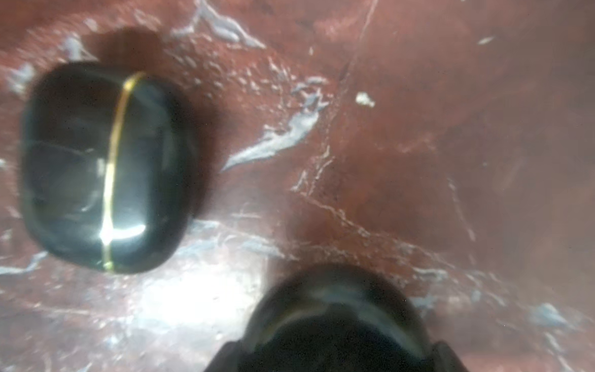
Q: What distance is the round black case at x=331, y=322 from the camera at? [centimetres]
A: 8.5 centimetres
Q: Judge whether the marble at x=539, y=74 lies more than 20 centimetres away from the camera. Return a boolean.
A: false
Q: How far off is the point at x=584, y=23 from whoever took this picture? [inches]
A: 3.4 inches
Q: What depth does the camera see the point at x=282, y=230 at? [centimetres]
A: 11.2 centimetres
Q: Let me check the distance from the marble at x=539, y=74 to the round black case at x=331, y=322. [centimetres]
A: 8.6 centimetres
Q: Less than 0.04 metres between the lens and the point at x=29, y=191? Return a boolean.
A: false
